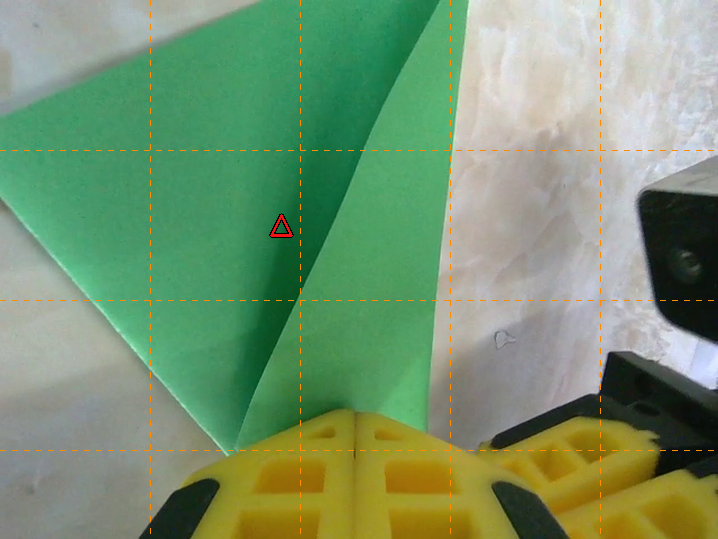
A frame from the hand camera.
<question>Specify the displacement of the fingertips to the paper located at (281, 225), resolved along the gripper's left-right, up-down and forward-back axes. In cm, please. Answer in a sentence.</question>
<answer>Move the gripper 1.3cm left, 4.6cm up and 0.4cm forward.</answer>
